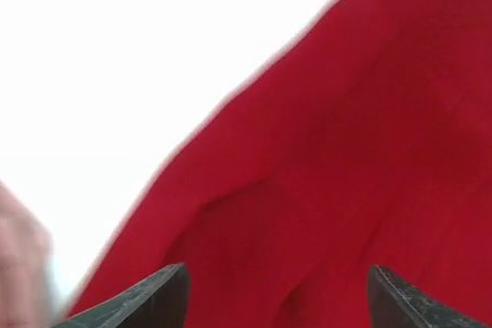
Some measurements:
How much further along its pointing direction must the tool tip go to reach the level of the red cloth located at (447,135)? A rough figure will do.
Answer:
9 cm
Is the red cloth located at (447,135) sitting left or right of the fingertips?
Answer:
right
